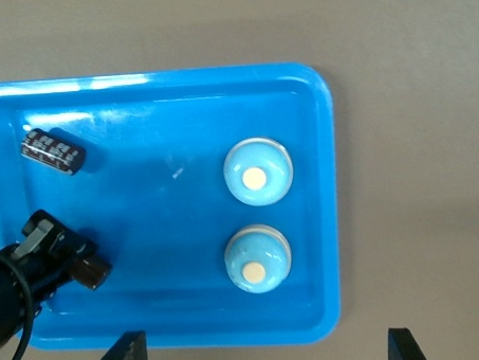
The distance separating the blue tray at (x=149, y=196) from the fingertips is 0.278m.
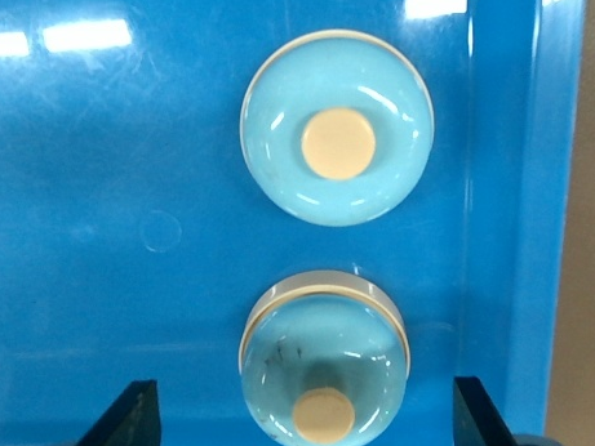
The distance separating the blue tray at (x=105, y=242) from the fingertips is 0.092m.
